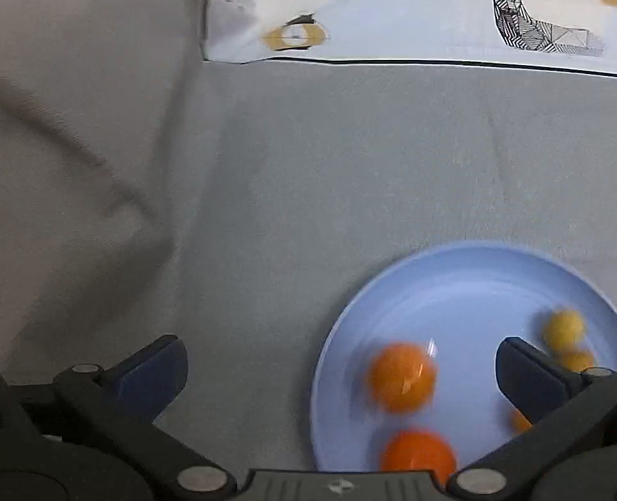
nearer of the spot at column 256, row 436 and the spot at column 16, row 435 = The spot at column 16, row 435
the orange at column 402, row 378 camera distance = 22.9 centimetres
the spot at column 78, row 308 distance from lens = 20.9 centimetres
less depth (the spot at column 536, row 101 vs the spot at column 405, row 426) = The spot at column 405, row 426
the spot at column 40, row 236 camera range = 19.2 centimetres
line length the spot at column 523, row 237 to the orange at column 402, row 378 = 14.5 centimetres
